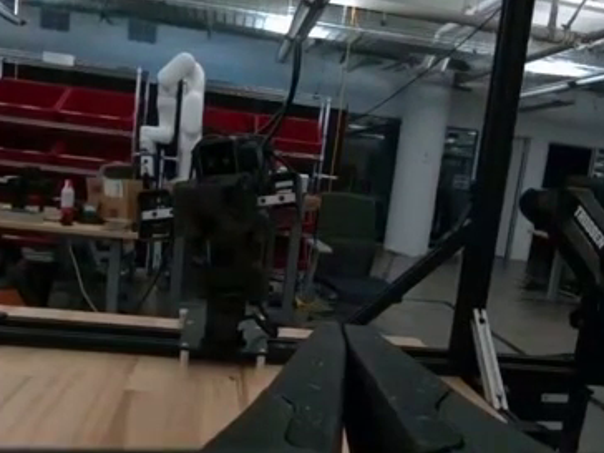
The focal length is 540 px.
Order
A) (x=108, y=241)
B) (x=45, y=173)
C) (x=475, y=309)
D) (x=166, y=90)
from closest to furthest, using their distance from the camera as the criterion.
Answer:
(x=475, y=309) < (x=166, y=90) < (x=108, y=241) < (x=45, y=173)

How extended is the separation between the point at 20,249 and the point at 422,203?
3.396 metres

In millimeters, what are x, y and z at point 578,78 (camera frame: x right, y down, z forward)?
(2555, -1361, 5036)

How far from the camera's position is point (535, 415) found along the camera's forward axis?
822 mm

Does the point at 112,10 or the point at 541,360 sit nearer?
the point at 541,360

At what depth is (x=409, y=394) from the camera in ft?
0.237

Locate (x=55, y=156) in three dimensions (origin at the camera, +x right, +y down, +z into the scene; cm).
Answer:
(-160.5, -45.1, 351.1)

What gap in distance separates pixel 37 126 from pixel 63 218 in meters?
1.116

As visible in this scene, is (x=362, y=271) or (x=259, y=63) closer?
(x=362, y=271)

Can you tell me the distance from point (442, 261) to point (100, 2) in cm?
463.1

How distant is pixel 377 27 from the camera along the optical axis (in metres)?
4.880

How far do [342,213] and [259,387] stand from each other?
2944 mm

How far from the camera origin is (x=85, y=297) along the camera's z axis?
3.074 metres

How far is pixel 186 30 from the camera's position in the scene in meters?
4.815

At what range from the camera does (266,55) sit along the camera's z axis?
4978 millimetres

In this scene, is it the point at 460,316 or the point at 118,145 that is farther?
the point at 118,145

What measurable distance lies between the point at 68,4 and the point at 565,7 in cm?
403.4

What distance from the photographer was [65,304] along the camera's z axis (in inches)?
121.61

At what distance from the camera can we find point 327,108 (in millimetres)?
4733

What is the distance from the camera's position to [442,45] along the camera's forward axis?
4.994 meters

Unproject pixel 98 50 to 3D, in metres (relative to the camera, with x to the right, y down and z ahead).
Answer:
(-1.740, -1.501, 4.662)

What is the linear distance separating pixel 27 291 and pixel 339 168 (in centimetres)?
294.7

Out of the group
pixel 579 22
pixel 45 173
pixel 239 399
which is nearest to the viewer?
pixel 239 399
